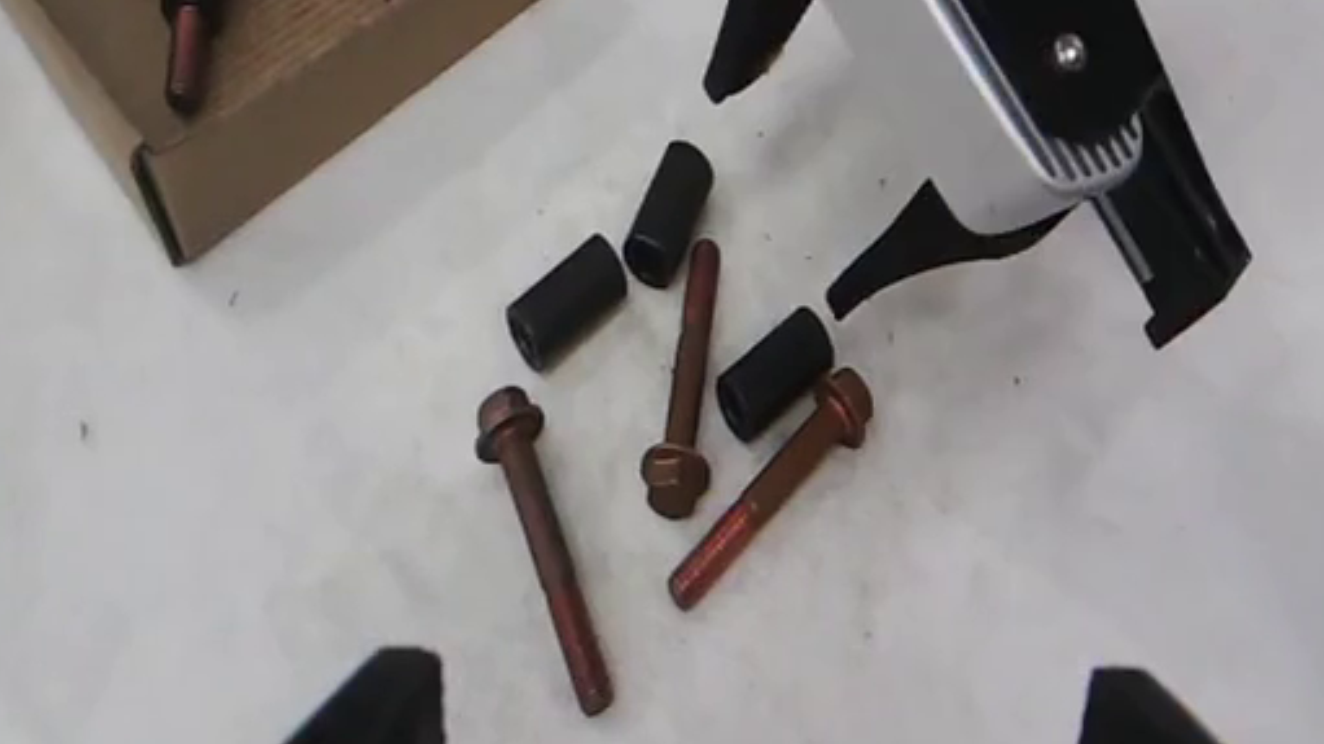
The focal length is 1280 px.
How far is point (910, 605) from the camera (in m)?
0.30
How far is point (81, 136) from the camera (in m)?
0.34
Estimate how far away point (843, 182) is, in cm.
35.6
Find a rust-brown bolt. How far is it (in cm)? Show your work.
Pixel: (840, 421)
Opposite edges: (689, 608), (865, 384)
Span in the image = sqrt((865 - 689)^2 + (608 - 384)^2) = 285 px
Physical span ≈ 7.0 cm
Distance = focal length * physical span / span in the image = 1280 * 7.0 / 285 = 31.4 cm
